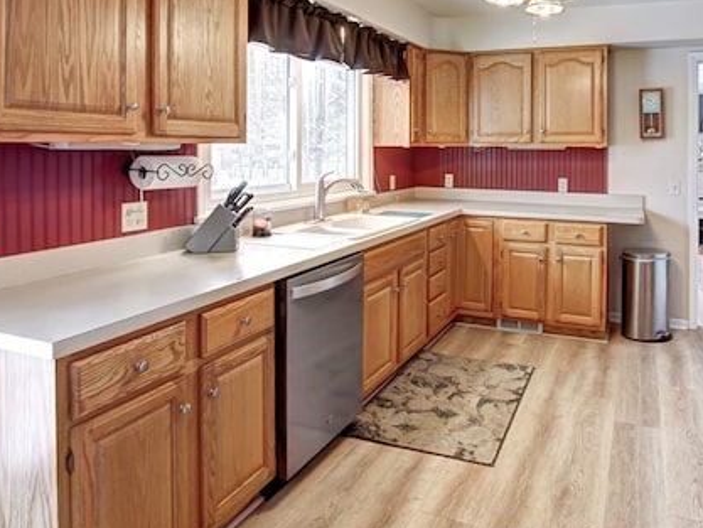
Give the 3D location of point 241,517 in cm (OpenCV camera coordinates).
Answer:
(-39, 92, 241)

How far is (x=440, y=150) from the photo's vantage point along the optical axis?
535 centimetres

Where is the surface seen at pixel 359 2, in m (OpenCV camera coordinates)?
(0.05, -1.52, 3.71)

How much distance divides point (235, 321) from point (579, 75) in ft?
11.3

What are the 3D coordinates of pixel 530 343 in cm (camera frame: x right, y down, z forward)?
(125, 55, 441)

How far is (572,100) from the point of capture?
14.8 ft

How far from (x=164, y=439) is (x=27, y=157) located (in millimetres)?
1007

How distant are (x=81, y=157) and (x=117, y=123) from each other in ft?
1.09

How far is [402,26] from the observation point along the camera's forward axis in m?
4.30

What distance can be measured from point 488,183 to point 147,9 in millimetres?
3539

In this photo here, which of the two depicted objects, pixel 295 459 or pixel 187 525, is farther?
pixel 295 459

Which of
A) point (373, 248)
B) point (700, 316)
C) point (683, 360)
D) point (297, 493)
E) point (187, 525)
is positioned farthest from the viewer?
point (700, 316)

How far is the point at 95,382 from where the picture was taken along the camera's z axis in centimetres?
168

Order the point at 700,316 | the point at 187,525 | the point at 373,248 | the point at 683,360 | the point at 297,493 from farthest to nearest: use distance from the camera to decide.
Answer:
the point at 700,316 → the point at 683,360 → the point at 373,248 → the point at 297,493 → the point at 187,525

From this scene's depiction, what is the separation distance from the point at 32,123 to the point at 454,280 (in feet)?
11.0

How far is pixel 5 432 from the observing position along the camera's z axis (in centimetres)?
168

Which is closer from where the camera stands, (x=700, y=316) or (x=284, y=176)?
(x=284, y=176)

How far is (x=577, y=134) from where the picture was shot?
4.55 metres

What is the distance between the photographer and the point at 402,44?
4.58 m

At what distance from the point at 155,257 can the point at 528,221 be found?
277 centimetres

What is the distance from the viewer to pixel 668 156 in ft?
15.1

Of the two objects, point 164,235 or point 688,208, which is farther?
point 688,208

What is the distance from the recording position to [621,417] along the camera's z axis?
3.16 m
